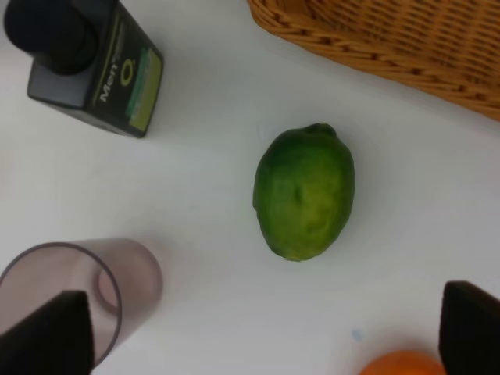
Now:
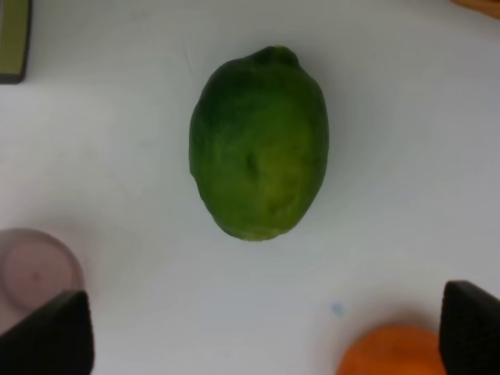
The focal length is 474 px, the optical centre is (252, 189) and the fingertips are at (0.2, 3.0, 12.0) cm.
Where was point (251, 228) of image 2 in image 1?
[292, 243]
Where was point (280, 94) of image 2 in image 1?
[321, 149]
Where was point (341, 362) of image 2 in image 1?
out of view
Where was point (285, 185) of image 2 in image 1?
[320, 212]
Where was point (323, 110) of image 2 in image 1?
[352, 167]
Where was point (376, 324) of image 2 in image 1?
[388, 351]
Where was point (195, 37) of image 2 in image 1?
[265, 114]
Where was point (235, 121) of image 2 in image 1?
[289, 164]
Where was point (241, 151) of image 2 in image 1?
[291, 184]
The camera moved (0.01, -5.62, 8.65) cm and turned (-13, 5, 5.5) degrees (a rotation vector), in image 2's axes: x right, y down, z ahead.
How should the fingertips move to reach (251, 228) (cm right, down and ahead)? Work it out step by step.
Same point in image 1: (292, 243)
Lens distortion: small
Without the rotation = (292, 243) rotated by (13, -5, -5.5) degrees = (250, 133)
Parallax in y = 133 - 228 = -95 px
Pixels from centre = 133 - 189 = -56 px
Depth = (focal length * move down - pixels from centre * move ahead) / parallax = (474 * (-5.62) - (-56) * 8.65) / (-95) = (-2663.88 - (-484.4)) / (-95) = -2179.48 / (-95) = 22.9 cm
Right of the camera = (x - centre x) * depth / focal length = (251 - 252) * 22.9 / 474 = 0.0 cm
Down from the camera = (y - centre y) * depth / focal length = (228 - 189) * 22.9 / 474 = 1.9 cm
From the fingertips = (right, down, depth) - fingertips = (0.0, 1.9, 22.9) - (0.2, 3.0, 12.0) = (-0.2, -1.1, 10.9) cm
Would the fingertips close on that exact spot? no
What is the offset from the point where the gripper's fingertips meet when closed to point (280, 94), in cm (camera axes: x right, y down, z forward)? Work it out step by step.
Same point in image 1: (321, 149)
Lens distortion: small
Without the rotation = (321, 149) rotated by (13, -5, -5.5) degrees = (272, 33)
Parallax in y = 33 - 94 = -61 px
Pixels from centre = 33 - 189 = -156 px
Depth = (focal length * move down - pixels from centre * move ahead) / parallax = (474 * (-5.62) - (-156) * 8.65) / (-61) = (-2663.88 - (-1349.4)) / (-61) = -1314.48 / (-61) = 21.5 cm
Right of the camera = (x - centre x) * depth / focal length = (280 - 252) * 21.5 / 474 = 1.3 cm
Down from the camera = (y - centre y) * depth / focal length = (94 - 189) * 21.5 / 474 = -4.3 cm
From the fingertips = (right, down, depth) - fingertips = (1.3, -4.3, 21.5) - (0.2, 3.0, 12.0) = (1.1, -7.3, 9.5) cm
Would the fingertips close on that exact spot? no
